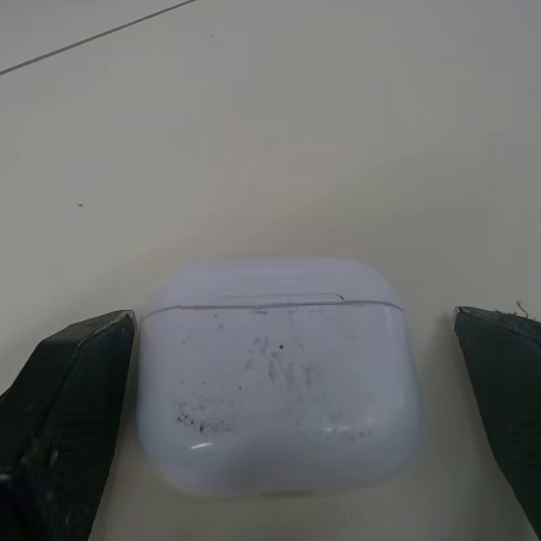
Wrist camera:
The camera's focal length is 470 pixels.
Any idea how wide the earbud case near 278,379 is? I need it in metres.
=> 0.05 metres
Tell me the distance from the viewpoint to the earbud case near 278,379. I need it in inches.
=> 3 inches
